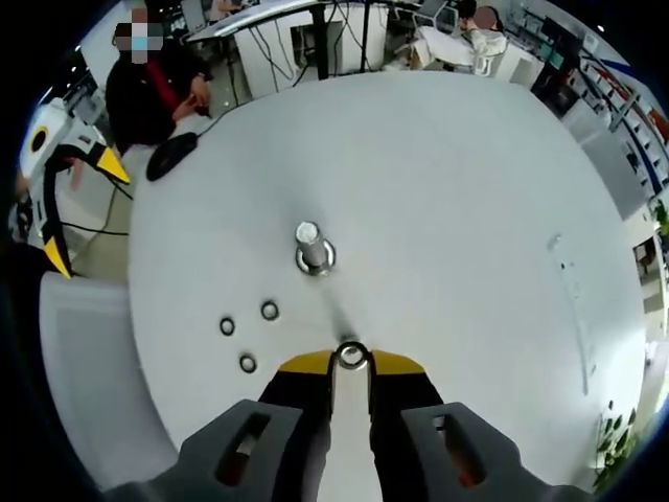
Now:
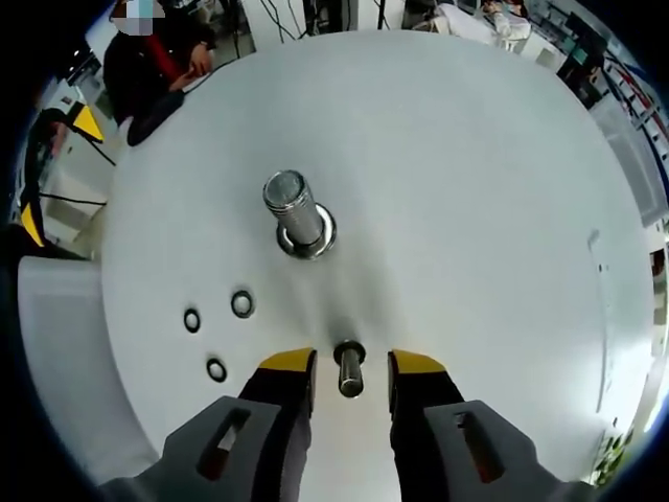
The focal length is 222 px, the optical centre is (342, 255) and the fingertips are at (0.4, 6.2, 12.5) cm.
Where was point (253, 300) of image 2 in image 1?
[278, 307]
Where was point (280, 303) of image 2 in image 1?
[301, 309]
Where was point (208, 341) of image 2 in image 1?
[241, 341]
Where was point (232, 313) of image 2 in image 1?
[262, 317]
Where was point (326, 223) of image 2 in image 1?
[329, 250]
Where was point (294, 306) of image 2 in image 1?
[310, 311]
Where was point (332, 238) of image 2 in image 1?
[334, 261]
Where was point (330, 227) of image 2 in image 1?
[332, 253]
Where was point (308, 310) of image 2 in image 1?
[321, 313]
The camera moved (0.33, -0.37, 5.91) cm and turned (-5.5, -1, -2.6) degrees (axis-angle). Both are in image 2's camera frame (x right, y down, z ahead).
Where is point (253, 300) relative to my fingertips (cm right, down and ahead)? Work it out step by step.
In image 1: (278, 307)
Lens distortion: too large to triangulate
Depth by eye ≈ 13.7 cm
Right of the camera ≈ -5.9 cm
Down from the camera ≈ 3.0 cm
Offset = (right, down, depth) - fingertips = (-5.9, 3.0, 13.7) - (0.4, 6.2, 12.5) = (-6.3, -3.2, 1.2) cm
Between the fingers? no
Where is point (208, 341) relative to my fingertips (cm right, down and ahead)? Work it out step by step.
In image 1: (241, 341)
Lens distortion: too large to triangulate
Depth by eye ≈ 13.1 cm
Right of the camera ≈ -9.7 cm
Down from the camera ≈ 6.2 cm
Offset = (right, down, depth) - fingertips = (-9.7, 6.2, 13.1) - (0.4, 6.2, 12.5) = (-10.1, 0.0, 0.6) cm
Between the fingers? no
